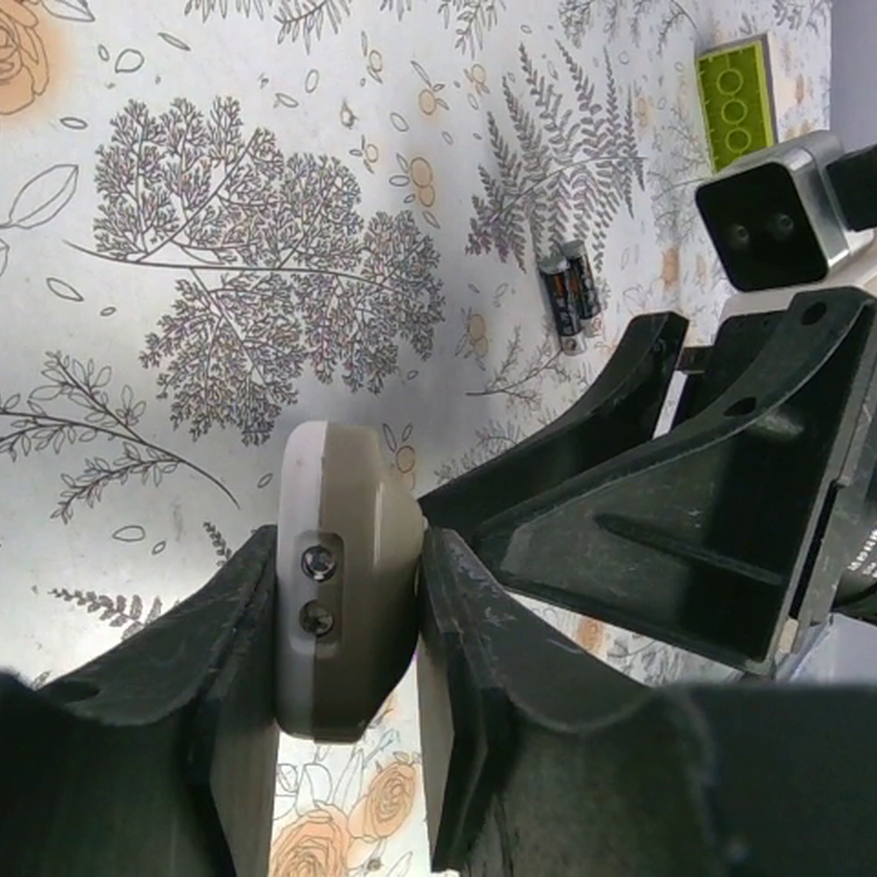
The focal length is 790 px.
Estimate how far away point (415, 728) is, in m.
0.281
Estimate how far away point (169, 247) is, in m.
0.194
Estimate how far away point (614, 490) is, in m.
0.194
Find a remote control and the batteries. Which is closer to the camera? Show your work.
Remote control: at (335, 530), depth ≈ 11.6 cm
Batteries: at (569, 298), depth ≈ 32.3 cm
Comparison: 11.6 < 32.3
Closer to the camera: remote control
